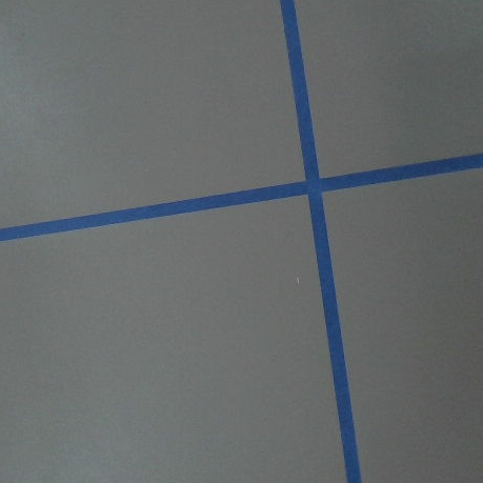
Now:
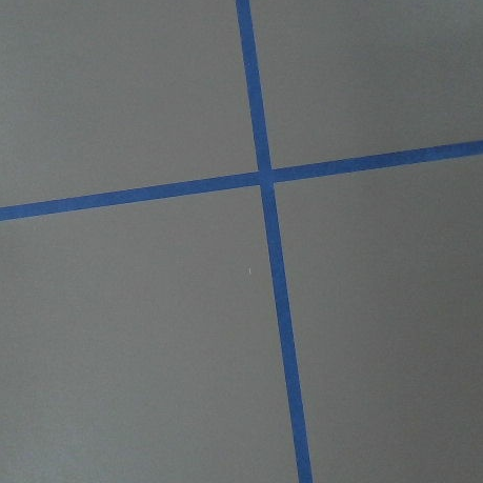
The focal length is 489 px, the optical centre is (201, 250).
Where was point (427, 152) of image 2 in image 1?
[477, 158]
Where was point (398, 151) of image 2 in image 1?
[447, 157]
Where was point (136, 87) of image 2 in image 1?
[183, 102]
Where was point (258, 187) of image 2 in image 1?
[306, 197]
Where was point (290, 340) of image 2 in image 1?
[340, 349]
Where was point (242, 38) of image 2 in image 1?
[287, 51]
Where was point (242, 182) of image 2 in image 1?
[289, 192]
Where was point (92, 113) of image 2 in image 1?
[140, 128]
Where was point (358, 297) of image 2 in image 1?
[408, 305]
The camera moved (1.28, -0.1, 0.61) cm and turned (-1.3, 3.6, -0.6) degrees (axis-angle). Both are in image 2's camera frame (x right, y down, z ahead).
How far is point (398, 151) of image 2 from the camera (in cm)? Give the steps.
In image 1: (447, 157)
Lens distortion: small
Without the rotation = (447, 157) rotated by (1.3, -3.6, 0.6) degrees = (412, 151)
Shift in x = 412 - 398 = 14 px
Pixels from centre = 412 - 201 = 211 px
Depth = (focal length · move right - pixels from centre · move ahead) / shift = (489 · 1.28 - 211 · 0.61) / 14 = (625.92 - 128.71) / 14 = 497.21 / 14 = 35.5 cm
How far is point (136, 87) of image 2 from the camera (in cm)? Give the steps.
In image 1: (183, 102)
Lens distortion: small
Without the rotation = (183, 102) rotated by (1.3, -3.6, 0.6) degrees = (154, 89)
Shift in x = 154 - 136 = 18 px
Pixels from centre = 154 - 201 = -47 px
Depth = (focal length · move right - pixels from centre · move ahead) / shift = (489 · 1.28 - (-47) · 0.61) / 18 = (625.92 - (-28.67)) / 18 = 654.59 / 18 = 36.4 cm
